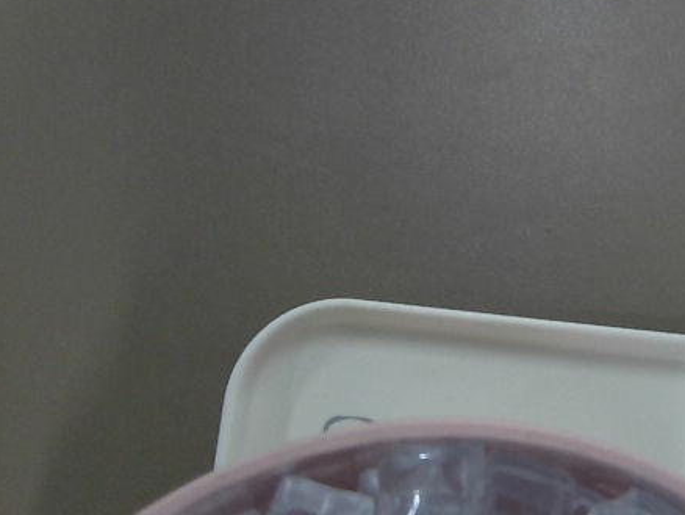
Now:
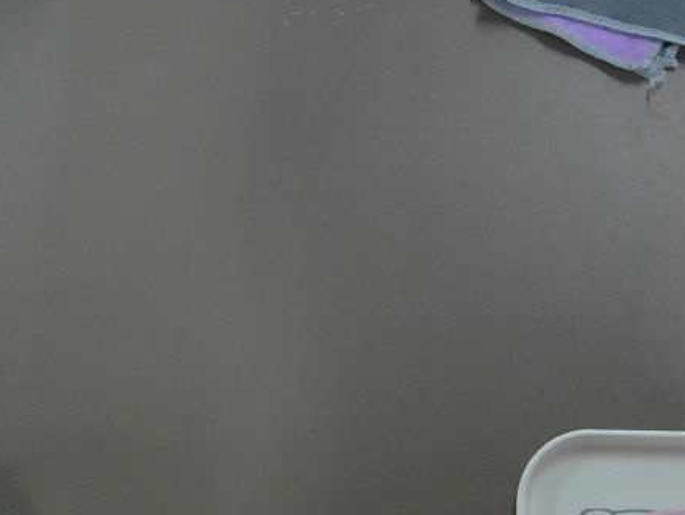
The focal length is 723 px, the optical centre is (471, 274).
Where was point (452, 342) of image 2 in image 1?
[171, 152]
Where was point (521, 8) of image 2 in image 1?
out of view
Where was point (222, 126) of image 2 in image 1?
out of view
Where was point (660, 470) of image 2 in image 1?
[452, 369]
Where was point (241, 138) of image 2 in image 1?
out of view
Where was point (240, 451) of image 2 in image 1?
out of view
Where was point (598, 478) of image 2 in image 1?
[360, 372]
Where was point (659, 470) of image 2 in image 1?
[450, 368]
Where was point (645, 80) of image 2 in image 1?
out of view
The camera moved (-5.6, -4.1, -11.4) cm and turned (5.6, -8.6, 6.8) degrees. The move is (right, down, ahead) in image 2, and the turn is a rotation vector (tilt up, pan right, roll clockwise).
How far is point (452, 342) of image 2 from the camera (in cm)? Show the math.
Match in image 1: (171, 152)
Lens distortion: small
Without the rotation = (171, 152) rotated by (-5.6, 8.6, -6.8) degrees = (286, 256)
Parallax in x = 286 − 452 = -166 px
Pixels from centre = 286 − 471 = -185 px
Depth = (focal length × move right − pixels from centre × move ahead) ÷ parallax = (723 × (-5.6) − (-185) × (-11.4)) ÷ (-166) = (-4048.8 − 2109) ÷ (-166) = -6157.8 ÷ (-166) = 37.1 cm
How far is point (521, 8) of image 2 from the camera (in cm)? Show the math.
Match in image 1: out of view, so can't triangulate
Estimated depth ≈ 40.8 cm
